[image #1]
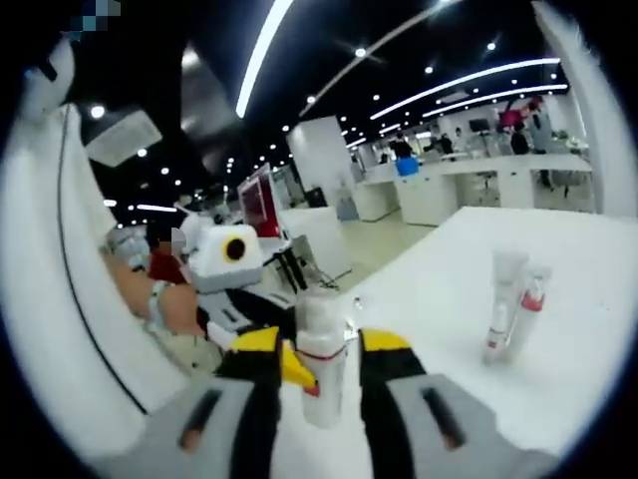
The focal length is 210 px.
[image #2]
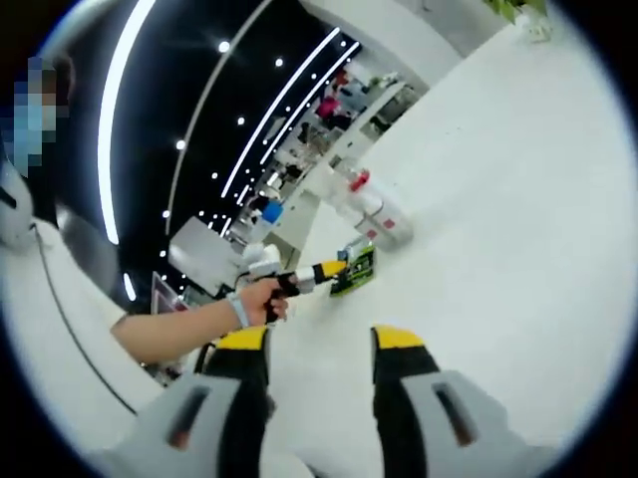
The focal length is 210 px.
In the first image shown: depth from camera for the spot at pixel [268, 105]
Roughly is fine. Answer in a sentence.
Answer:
The camera sees the spot at pixel [268, 105] at a depth of 3.2 meters.
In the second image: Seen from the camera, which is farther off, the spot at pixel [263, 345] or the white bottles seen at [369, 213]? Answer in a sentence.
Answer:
Between the spot at pixel [263, 345] and the white bottles seen at [369, 213], the one lying at greater depth is the white bottles seen at [369, 213].
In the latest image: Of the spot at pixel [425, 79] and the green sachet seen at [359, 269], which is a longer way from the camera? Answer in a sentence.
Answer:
Of the spot at pixel [425, 79] and the green sachet seen at [359, 269], the one farther from the camera is the spot at pixel [425, 79].
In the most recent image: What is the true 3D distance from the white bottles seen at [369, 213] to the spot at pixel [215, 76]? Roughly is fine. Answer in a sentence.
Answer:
Going straight from the white bottles seen at [369, 213] to the spot at pixel [215, 76] covers 2.9 meters.
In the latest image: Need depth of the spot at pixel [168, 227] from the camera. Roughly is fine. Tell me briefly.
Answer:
The depth of the spot at pixel [168, 227] is 3.7 meters.
